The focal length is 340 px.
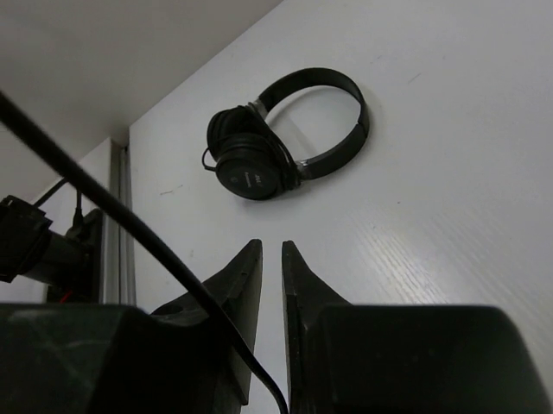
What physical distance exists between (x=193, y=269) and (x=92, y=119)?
43.3 cm

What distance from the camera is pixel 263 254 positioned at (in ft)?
1.04

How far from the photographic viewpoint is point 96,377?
0.097ft

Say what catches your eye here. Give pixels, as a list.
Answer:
- thin black cable (130, 226)

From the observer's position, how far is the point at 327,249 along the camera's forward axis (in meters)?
0.28

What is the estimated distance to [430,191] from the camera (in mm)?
265

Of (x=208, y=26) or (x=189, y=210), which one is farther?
(x=208, y=26)

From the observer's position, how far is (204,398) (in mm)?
61

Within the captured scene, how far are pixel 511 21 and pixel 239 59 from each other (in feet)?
1.25

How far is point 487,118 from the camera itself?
27.2cm

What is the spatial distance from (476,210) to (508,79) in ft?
0.42

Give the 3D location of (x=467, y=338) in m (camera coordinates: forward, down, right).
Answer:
(0.031, 0.013, 0.017)

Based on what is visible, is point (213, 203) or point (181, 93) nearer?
point (213, 203)

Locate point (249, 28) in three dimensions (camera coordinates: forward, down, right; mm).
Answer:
(604, -317, -62)

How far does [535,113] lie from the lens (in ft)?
0.84

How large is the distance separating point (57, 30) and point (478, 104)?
0.59 meters

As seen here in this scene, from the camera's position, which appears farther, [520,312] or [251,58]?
[251,58]

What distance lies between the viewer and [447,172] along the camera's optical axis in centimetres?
26.6
